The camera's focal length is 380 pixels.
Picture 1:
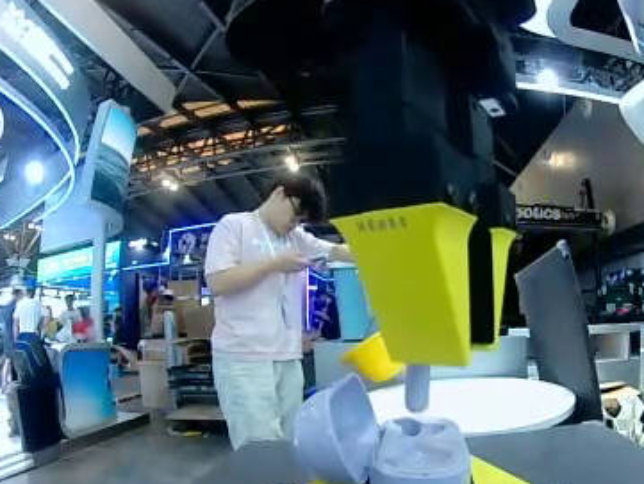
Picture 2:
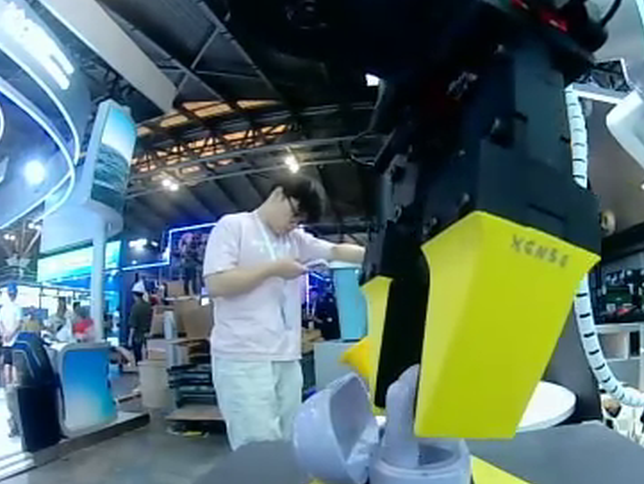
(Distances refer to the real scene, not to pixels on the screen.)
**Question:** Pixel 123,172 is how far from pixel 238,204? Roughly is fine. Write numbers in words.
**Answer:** three hundred fifty-five centimetres

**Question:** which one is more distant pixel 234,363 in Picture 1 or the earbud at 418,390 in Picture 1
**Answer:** pixel 234,363 in Picture 1

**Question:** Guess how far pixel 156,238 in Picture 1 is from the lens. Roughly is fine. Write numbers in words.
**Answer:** six hundred seventy centimetres

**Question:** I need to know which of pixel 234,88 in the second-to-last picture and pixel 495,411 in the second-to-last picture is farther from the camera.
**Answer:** pixel 234,88 in the second-to-last picture

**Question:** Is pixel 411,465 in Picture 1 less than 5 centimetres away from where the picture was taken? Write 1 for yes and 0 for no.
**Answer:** 0

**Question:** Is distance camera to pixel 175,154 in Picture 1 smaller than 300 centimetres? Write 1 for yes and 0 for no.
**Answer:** 0

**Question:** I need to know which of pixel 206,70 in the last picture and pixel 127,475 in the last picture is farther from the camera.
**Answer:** pixel 206,70 in the last picture

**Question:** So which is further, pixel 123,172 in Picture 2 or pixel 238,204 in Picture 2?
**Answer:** pixel 238,204 in Picture 2

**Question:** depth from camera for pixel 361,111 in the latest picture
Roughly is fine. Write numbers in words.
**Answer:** five hundred seventy-four centimetres

